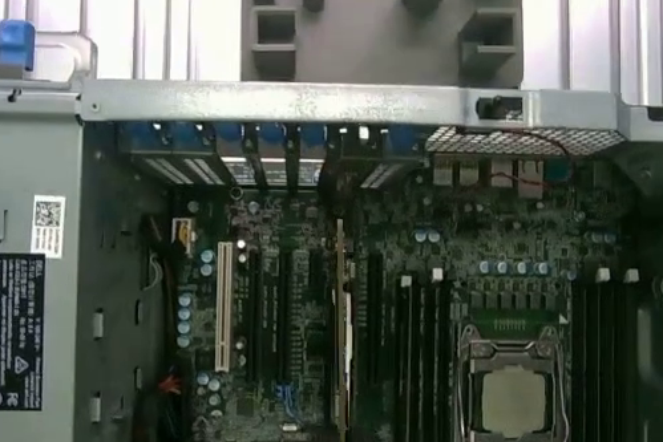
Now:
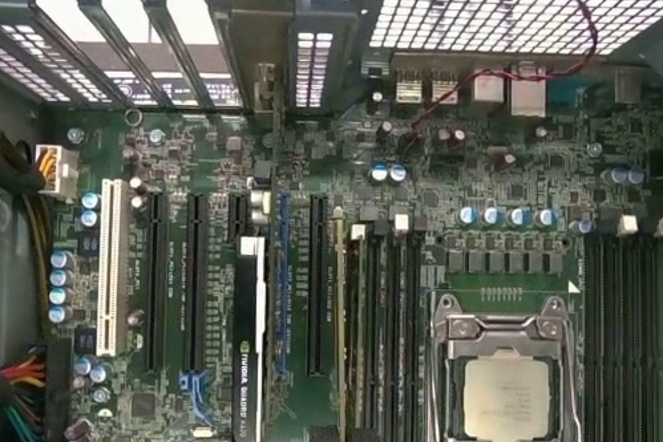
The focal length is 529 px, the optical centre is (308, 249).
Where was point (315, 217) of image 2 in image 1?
[373, 268]
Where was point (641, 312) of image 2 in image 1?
[613, 337]
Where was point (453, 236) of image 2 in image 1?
[474, 282]
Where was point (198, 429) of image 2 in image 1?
[286, 424]
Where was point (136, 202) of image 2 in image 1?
[241, 258]
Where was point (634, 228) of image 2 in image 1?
[607, 278]
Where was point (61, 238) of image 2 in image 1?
[183, 283]
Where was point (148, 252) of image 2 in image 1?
[250, 295]
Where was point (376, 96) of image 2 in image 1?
[418, 178]
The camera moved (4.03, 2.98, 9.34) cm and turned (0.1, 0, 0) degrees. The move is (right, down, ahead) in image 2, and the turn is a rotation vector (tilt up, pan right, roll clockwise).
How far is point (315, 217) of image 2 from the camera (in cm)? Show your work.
Same point in image 1: (373, 268)
Lens distortion: small
Without the rotation = (373, 268) rotated by (-0.1, 0, 0) degrees = (373, 269)
Parallax in x = 373 - 315 = 58 px
Pixels from centre = 373 - 308 = 65 px
Depth = (focal length * move right - pixels from centre * move ahead) / parallax = (529 * 4.03 - 65 * 9.34) / 58 = (2131.87 - 607.1) / 58 = 1524.77 / 58 = 26.3 cm
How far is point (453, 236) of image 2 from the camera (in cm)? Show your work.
Same point in image 1: (474, 282)
Lens distortion: small
Without the rotation = (474, 282) rotated by (-0.1, 0, 0) degrees = (474, 283)
Parallax in y = 283 - 236 = 47 px
Pixels from centre = 283 - 249 = 34 px
Depth = (focal length * move down - pixels from centre * move ahead) / parallax = (529 * 2.98 - 34 * 9.34) / 47 = (1576.42 - 317.56) / 47 = 1258.86 / 47 = 26.8 cm
